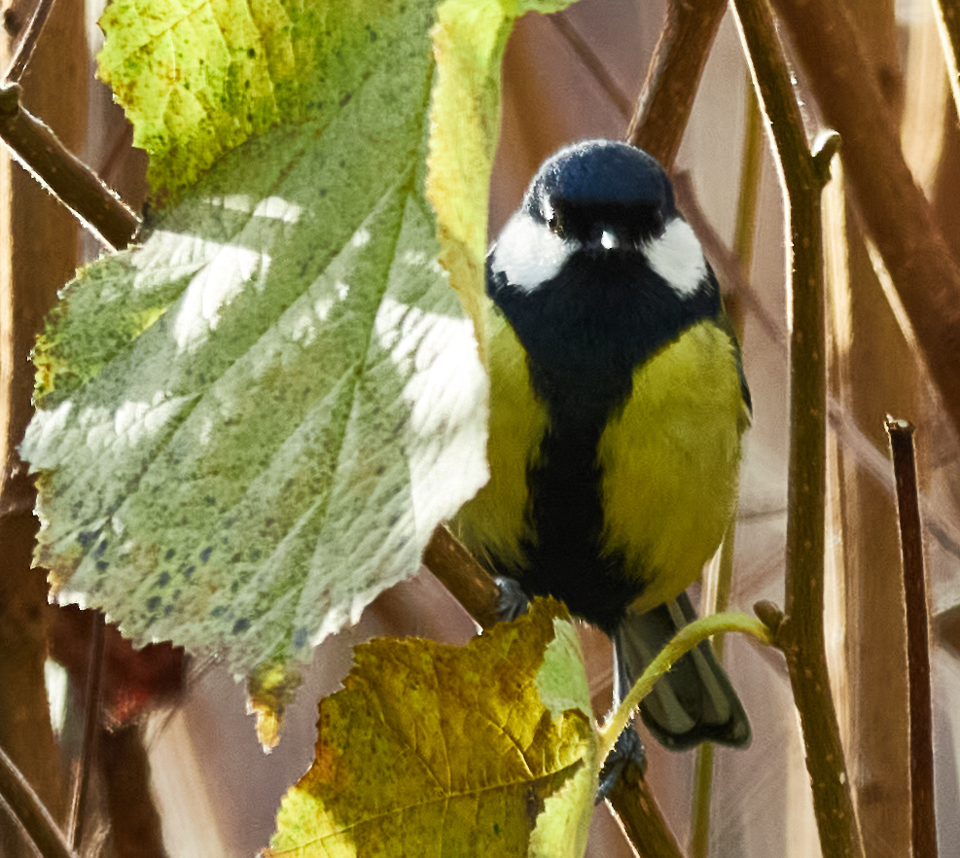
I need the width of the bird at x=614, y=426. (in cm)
4.5 centimetres, roughly.
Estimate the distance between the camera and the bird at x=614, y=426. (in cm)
That's 28.5 centimetres.
